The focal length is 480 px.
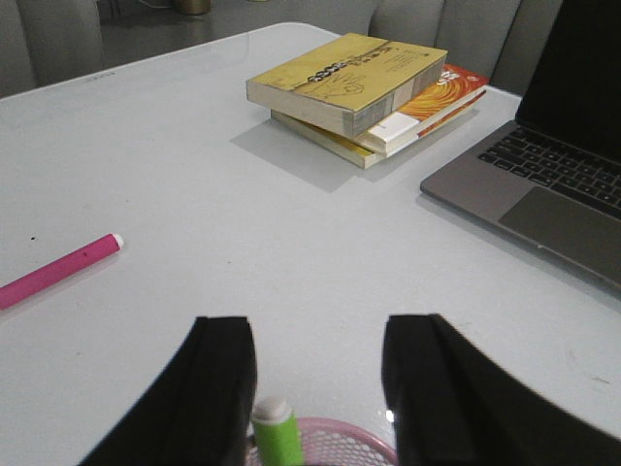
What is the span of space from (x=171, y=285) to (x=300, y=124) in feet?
0.843

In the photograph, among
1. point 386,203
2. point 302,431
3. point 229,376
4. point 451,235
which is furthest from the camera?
point 386,203

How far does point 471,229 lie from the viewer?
436 millimetres

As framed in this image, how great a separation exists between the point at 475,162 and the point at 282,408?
40.4cm

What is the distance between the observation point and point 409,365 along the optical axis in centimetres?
9.5

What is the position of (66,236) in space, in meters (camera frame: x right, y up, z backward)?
(-0.204, -0.012, -0.407)

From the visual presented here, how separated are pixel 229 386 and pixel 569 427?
5.6cm

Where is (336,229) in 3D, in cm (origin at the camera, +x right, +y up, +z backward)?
(2.6, -0.7, -42.9)

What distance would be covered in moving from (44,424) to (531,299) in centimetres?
34.5

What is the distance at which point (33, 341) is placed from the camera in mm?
325

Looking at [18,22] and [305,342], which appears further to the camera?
[18,22]

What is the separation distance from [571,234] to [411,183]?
0.493 ft

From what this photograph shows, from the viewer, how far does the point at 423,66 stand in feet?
1.793

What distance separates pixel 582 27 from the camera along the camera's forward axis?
1.672ft

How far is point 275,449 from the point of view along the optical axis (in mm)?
170

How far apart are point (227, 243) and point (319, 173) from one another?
13.9 centimetres

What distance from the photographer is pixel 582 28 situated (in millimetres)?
510

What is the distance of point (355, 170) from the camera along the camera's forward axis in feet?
1.656

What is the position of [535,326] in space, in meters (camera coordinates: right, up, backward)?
(0.167, -0.077, -0.353)

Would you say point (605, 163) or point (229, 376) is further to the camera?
point (605, 163)

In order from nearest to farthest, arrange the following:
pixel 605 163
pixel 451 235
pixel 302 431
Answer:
1. pixel 302 431
2. pixel 451 235
3. pixel 605 163

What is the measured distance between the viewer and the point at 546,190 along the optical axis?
1.543 feet

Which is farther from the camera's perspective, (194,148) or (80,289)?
(194,148)
